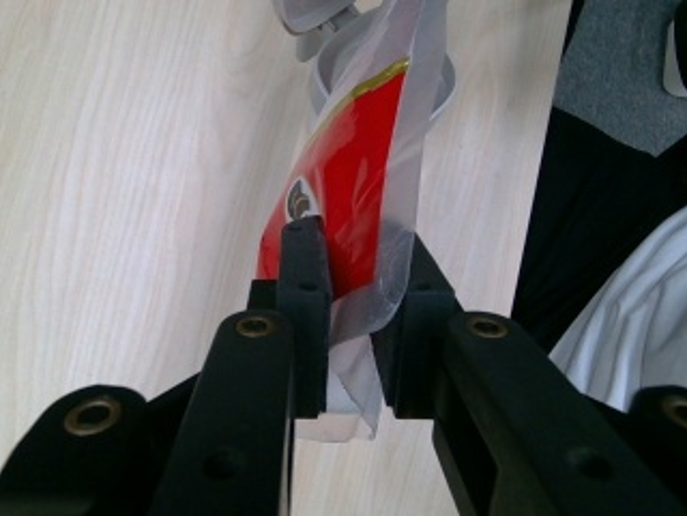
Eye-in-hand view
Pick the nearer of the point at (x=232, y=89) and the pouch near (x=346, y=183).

the pouch near (x=346, y=183)

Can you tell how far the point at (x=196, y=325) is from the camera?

approx. 349mm

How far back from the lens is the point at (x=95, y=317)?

approx. 343mm

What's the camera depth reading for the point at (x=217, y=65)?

approx. 369mm

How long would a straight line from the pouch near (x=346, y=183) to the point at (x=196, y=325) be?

approx. 281mm

